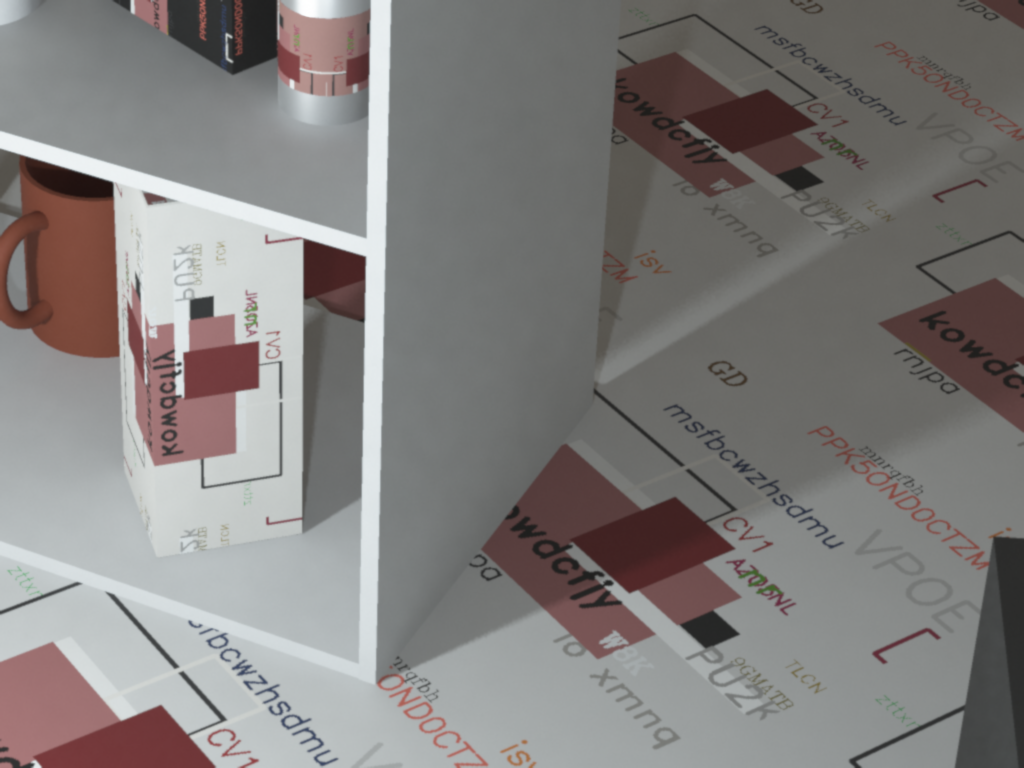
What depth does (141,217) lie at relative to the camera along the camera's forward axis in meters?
1.40

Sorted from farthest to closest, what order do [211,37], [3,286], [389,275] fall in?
[3,286] → [211,37] → [389,275]

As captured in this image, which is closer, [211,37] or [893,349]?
[211,37]

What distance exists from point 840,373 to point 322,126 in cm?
39.9

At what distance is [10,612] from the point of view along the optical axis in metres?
1.48

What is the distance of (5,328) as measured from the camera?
1650 mm

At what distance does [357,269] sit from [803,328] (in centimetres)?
24.7

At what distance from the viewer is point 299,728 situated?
4.653 feet

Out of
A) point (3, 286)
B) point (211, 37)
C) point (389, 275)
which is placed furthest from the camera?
point (3, 286)

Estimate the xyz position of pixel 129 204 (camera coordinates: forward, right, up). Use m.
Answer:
(1.424, -0.174, 0.082)

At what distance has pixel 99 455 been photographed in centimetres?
156.4

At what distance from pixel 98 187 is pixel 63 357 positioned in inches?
3.81

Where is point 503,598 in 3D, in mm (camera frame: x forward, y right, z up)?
(1500, -4, -103)

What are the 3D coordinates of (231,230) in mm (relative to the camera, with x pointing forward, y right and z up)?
(1405, -126, 69)

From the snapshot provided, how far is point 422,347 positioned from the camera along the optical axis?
4.521ft

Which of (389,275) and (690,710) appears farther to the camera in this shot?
(690,710)

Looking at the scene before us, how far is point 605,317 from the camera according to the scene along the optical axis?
1698 millimetres

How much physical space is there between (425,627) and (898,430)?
296 millimetres

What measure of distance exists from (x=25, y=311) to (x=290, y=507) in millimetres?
204

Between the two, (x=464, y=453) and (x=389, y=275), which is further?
(x=464, y=453)

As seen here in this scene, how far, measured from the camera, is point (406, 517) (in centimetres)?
142.0

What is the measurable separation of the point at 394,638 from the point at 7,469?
0.23m

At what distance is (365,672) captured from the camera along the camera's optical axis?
1.44 m
